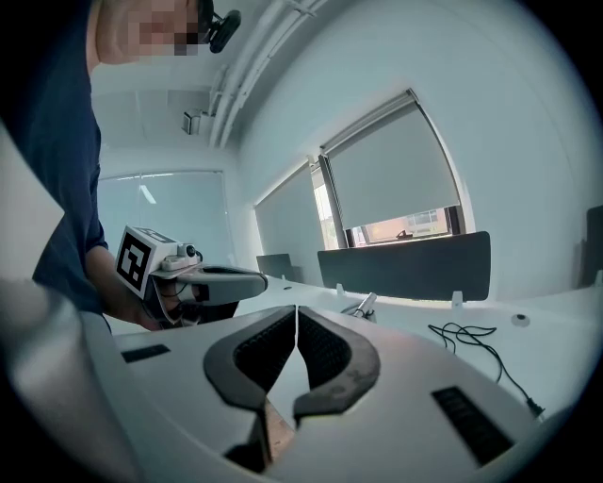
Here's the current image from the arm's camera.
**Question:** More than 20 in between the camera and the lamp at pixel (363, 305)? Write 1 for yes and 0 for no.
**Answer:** 0

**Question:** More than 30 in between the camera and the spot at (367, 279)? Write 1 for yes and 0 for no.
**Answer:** 0

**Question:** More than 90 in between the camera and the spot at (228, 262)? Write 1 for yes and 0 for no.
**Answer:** 0

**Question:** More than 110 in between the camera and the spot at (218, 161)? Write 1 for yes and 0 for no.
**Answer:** 0

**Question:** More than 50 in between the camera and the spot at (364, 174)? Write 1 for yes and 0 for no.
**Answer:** 0

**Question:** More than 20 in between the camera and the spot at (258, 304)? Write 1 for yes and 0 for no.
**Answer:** 1

